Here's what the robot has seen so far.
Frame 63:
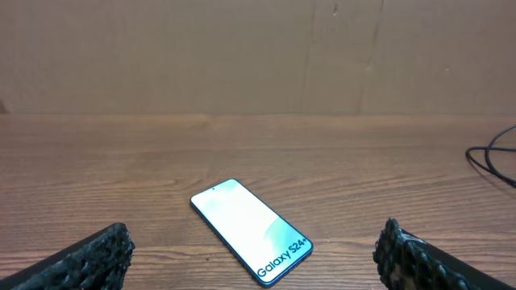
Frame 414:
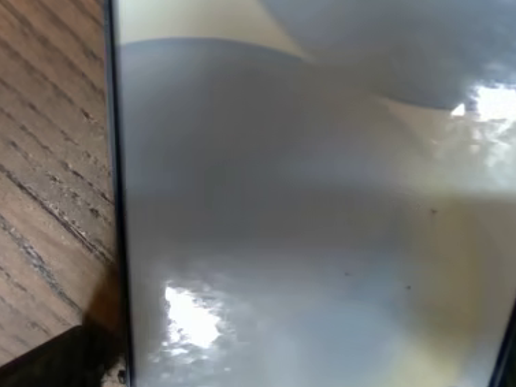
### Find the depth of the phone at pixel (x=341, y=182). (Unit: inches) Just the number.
3.3

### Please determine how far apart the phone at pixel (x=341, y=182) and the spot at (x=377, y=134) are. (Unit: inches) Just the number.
0.4

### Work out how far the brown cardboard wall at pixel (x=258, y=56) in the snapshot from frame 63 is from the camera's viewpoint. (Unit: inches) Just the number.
22.1

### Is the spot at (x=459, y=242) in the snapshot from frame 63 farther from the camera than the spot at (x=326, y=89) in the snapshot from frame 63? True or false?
False.

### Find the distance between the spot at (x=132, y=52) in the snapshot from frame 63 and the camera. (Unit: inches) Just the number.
21.4

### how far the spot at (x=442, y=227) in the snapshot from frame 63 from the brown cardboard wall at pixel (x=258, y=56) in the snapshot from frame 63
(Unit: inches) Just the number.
17.5

